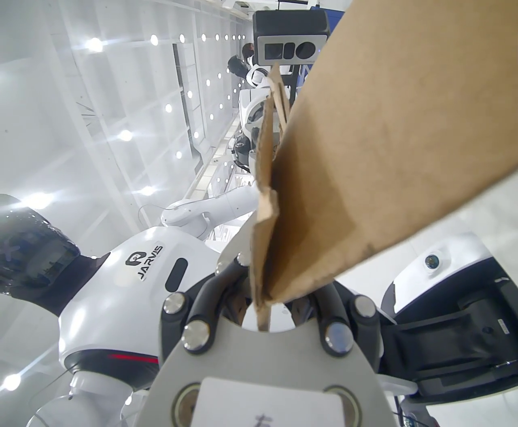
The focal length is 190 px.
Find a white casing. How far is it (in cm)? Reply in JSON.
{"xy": [457, 252], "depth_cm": 57.4}
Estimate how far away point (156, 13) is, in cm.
366.2
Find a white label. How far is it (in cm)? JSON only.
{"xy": [229, 404], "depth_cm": 4.4}
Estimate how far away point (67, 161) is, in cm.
269.9
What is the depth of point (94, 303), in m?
0.295
